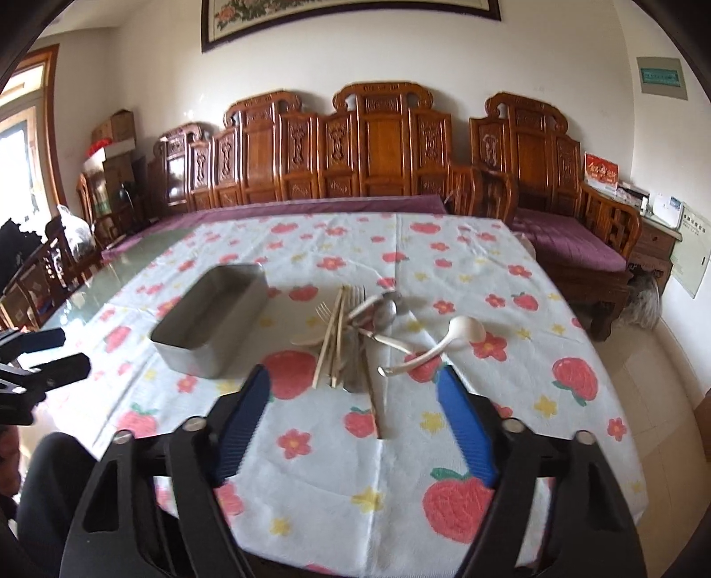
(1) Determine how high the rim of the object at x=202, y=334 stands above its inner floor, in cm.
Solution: 5.2 cm
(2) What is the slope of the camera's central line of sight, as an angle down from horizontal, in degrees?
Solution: 34°
